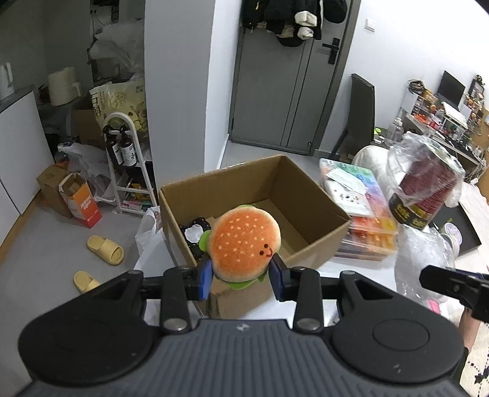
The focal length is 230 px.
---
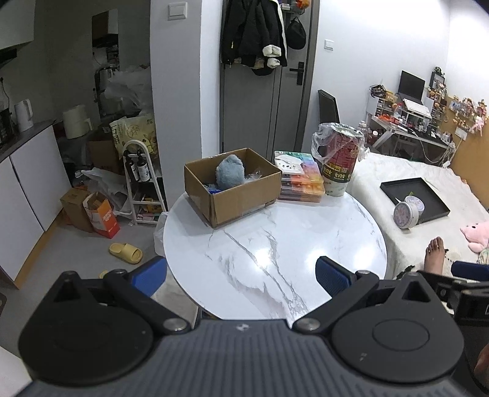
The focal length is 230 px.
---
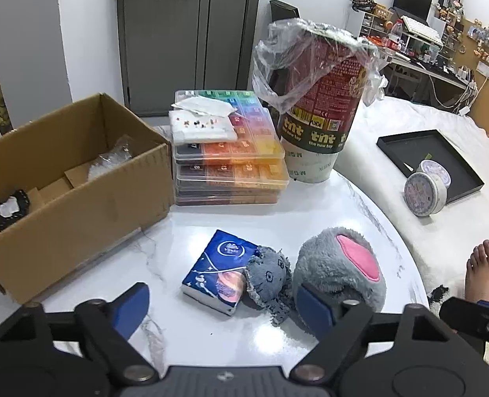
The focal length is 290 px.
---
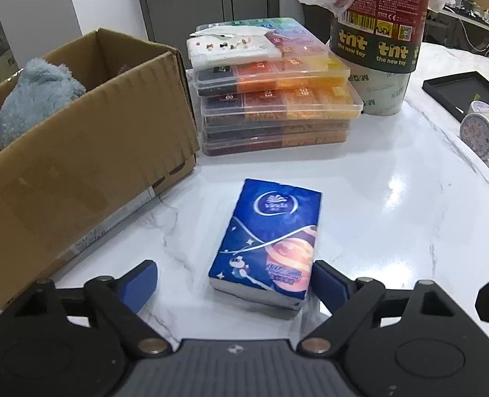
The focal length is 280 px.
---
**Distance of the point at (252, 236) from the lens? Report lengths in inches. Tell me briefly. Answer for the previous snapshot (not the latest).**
The camera is 12.8 in from the point at (252, 236).

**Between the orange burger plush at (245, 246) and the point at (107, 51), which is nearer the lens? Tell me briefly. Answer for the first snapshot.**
The orange burger plush at (245, 246).

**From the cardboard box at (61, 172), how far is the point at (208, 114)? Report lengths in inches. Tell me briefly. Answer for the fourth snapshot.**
Roughly 4.6 in.

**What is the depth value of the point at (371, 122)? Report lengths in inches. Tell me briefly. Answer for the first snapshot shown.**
The depth is 47.8 in.

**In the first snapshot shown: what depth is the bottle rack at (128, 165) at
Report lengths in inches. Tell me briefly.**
The bottle rack at (128, 165) sits about 36.3 in away.

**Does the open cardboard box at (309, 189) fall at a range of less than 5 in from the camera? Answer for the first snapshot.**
No.

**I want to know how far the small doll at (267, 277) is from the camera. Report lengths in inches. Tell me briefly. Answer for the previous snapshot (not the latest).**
I'd say 10.0 in.

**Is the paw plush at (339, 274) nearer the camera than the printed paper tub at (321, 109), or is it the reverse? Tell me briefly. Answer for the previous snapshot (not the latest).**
Should be the paw plush.

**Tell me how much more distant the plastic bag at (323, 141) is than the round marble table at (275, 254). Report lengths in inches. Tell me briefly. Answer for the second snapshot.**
Close to 4.8 in.

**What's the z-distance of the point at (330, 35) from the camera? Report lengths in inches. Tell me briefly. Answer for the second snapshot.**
Roughly 57.1 in from the viewpoint.

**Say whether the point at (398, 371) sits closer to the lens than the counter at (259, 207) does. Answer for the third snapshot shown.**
Yes.

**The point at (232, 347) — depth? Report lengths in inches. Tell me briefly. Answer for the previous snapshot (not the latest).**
Its depth is about 9.1 in.

